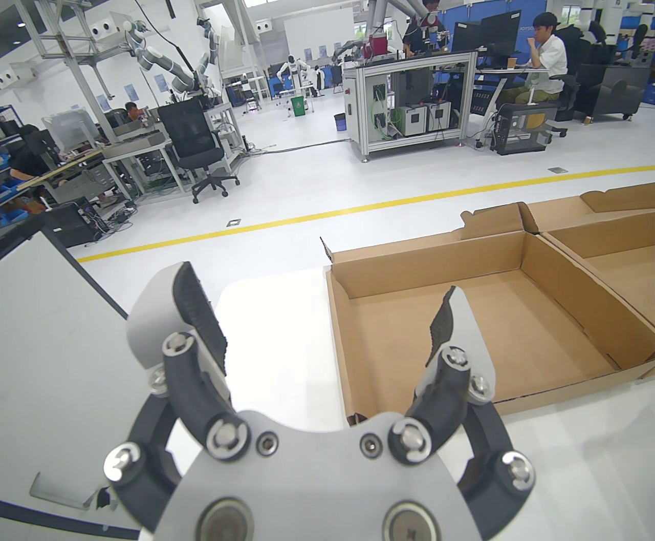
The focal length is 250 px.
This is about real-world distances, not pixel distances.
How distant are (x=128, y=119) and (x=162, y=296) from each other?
5393mm

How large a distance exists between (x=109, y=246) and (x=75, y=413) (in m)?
2.786

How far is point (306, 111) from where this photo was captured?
5488 millimetres

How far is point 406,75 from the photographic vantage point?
107.80 inches

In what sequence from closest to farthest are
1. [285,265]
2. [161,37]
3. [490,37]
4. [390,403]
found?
[390,403] < [285,265] < [490,37] < [161,37]

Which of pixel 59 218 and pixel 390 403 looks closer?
pixel 390 403

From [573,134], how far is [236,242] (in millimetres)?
3997

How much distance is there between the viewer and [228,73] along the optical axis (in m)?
4.979

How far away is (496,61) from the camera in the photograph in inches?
91.88

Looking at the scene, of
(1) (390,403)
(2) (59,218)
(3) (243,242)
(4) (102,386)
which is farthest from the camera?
(2) (59,218)

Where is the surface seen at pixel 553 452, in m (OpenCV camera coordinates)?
(0.224, 0.170, 0.209)

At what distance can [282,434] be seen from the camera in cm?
6.0

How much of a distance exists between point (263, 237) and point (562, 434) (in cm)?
199.4

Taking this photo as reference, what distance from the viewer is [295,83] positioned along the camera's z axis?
224.81 inches

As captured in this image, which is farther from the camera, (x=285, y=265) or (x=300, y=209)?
(x=300, y=209)

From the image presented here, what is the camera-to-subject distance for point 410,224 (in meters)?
1.806

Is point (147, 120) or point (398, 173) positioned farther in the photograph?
point (147, 120)

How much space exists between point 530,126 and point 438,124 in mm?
923

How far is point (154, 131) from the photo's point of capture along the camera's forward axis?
10.113 ft

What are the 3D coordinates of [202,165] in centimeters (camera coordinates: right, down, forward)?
(-133.3, -123.9, 274.9)

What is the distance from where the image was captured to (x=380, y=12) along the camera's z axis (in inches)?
93.98

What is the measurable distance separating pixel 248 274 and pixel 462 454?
161.1cm

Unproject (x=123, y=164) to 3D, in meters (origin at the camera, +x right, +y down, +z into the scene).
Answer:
(-2.701, -1.510, 3.211)
